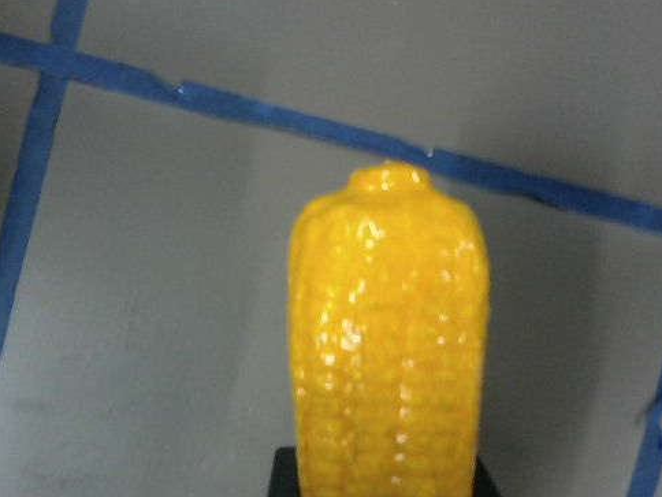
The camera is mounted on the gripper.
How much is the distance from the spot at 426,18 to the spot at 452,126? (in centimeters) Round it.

Looks like 4 cm.

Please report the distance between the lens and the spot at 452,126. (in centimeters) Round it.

Close to 22 cm.

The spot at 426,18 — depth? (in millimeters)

220 mm, roughly.

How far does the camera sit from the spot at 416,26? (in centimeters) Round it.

About 22 cm from the camera.

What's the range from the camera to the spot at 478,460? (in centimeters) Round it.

Depth: 14 cm.

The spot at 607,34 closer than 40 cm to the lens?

yes

